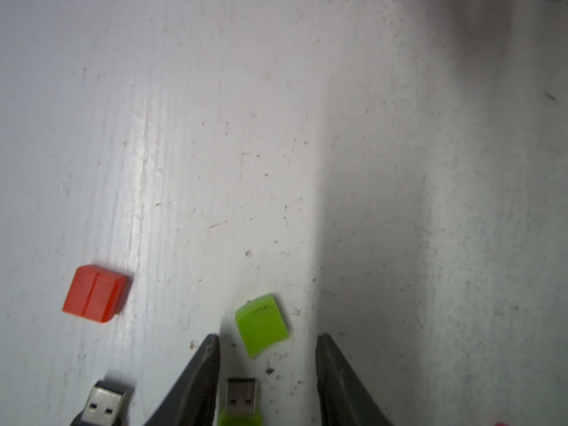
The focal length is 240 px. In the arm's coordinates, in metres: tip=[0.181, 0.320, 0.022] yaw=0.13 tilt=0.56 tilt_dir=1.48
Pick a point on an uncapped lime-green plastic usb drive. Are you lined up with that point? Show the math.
Uncapped lime-green plastic usb drive: at (242, 400)
Spot straight below the gripper: (268, 343)
Offset right in the image ≈ -0.010 m
Offset up in the image ≈ -0.022 m
Image right, in the arm's axes = (cos(yaw), sin(yaw)) = (cos(0.13), sin(0.13)) = (0.992, 0.130)
Image up, in the arm's axes = (-sin(yaw), cos(yaw)) = (-0.130, 0.992)
Move = offset right * image right + offset up * image up = -0.010 * (0.992, 0.130) + (-0.022) * (-0.130, 0.992) = (-0.007, -0.023) m
New position = tip + move = (0.181, 0.320) + (-0.007, -0.023) = (0.174, 0.297) m
Distance to move = sqrt((-0.007)^2 + (-0.023)^2) = 0.024 m
Lined up (within 0.02 m)? 0.024 >= 0.02, so no
